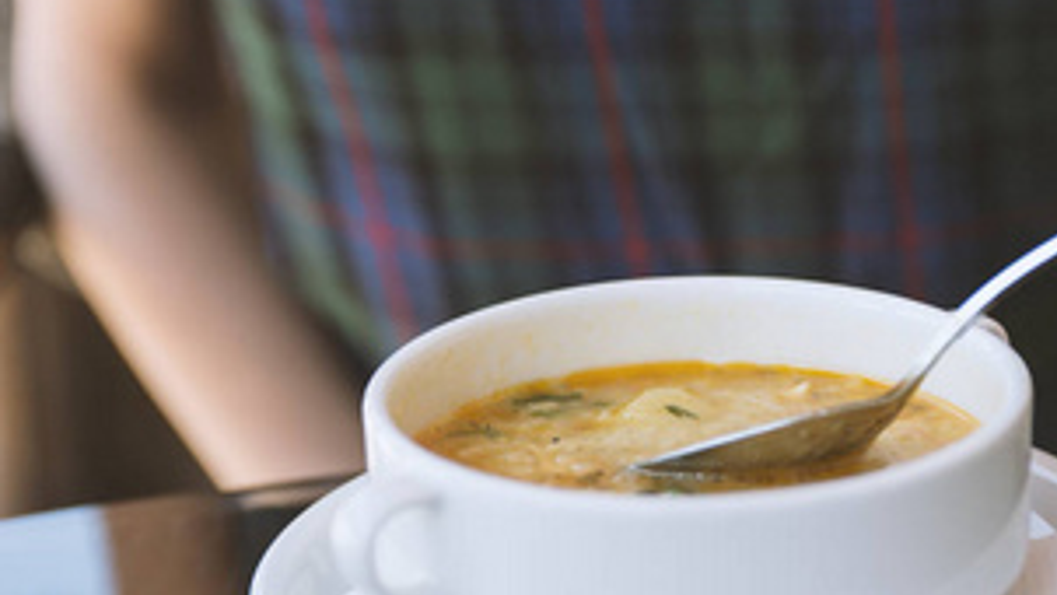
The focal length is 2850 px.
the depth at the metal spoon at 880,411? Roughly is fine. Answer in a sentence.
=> The distance between the lens and the metal spoon at 880,411 is 55 centimeters.
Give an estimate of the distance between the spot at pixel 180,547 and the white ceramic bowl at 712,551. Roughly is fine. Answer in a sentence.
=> distance from the spot at pixel 180,547 to the white ceramic bowl at 712,551 is roughly 20 centimeters
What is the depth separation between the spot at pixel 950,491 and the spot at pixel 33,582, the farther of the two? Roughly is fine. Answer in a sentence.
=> Along the optical axis, the spot at pixel 33,582 is offset behind the spot at pixel 950,491 by 12 centimeters.
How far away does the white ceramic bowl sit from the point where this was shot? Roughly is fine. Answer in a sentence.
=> The white ceramic bowl sits 48 centimeters from the camera.
